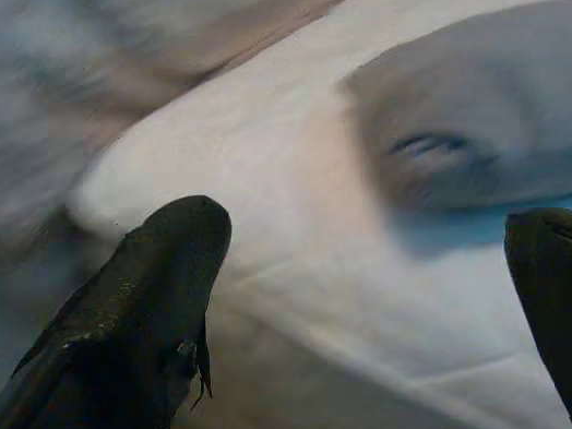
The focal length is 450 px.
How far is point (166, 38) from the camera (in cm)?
65.6
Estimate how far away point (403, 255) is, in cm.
37.9
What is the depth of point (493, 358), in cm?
32.8
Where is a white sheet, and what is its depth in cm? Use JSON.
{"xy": [404, 299], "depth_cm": 36.2}
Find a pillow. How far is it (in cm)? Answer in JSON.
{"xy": [544, 99], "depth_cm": 31.5}
